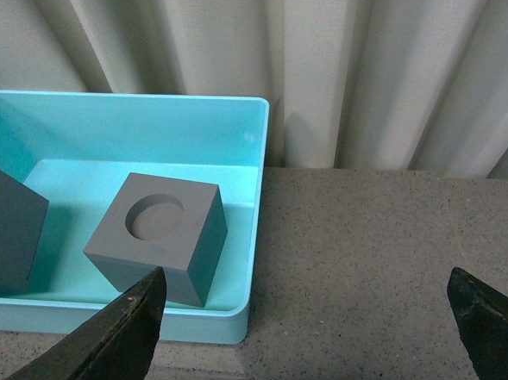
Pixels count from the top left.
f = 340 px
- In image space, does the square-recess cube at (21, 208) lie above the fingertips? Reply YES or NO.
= YES
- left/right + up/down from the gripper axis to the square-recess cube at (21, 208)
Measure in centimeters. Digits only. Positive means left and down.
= [24.2, 9.6]
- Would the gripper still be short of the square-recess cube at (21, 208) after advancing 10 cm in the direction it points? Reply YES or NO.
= YES
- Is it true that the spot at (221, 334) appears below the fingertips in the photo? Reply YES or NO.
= YES
